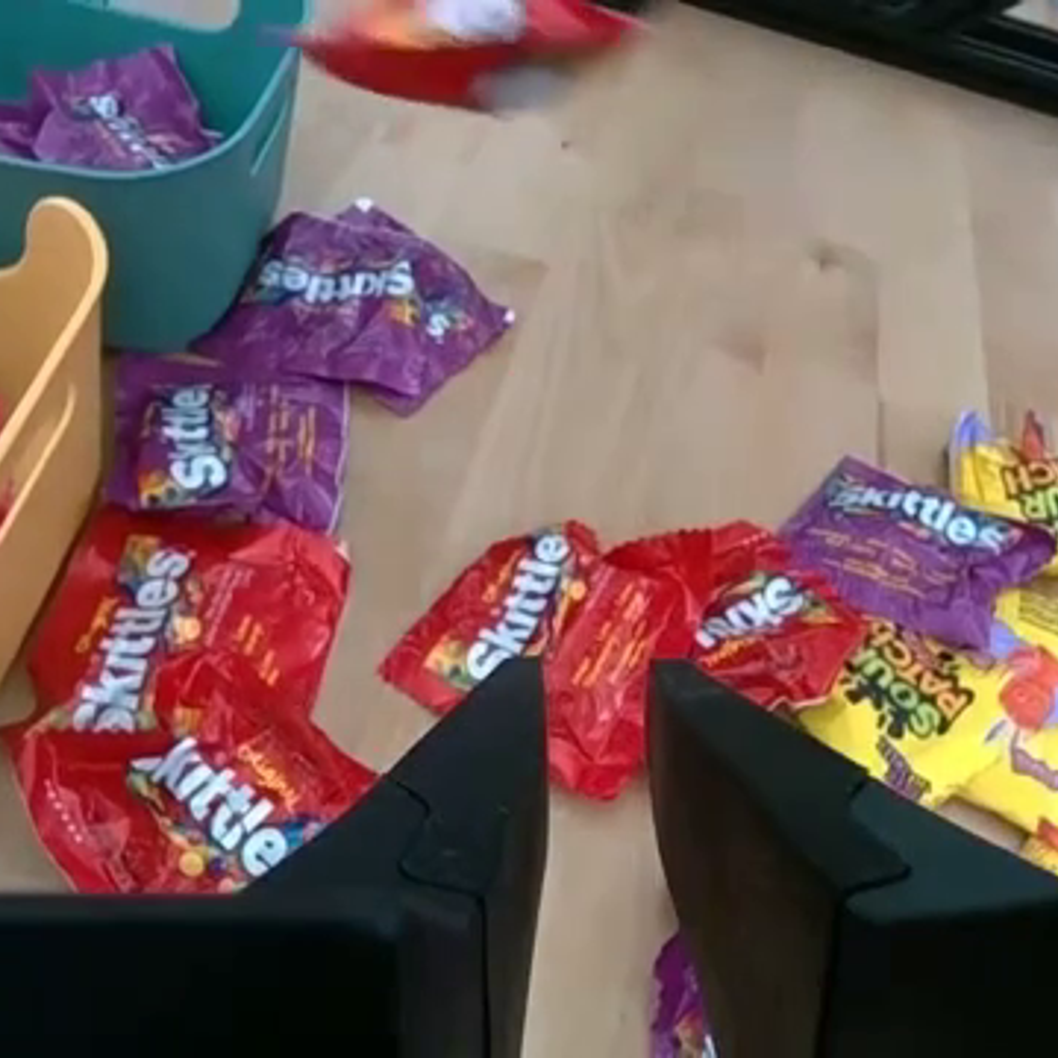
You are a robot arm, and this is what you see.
**What's the straight distance from the yellow packet @ (x=1021, y=483) over to the red candy packet @ (x=198, y=603), in mm? No need to be exact.**
Approx. 269 mm.

**is the purple candy packet @ (x=921, y=556) thinner than 200 mm across**
Yes.

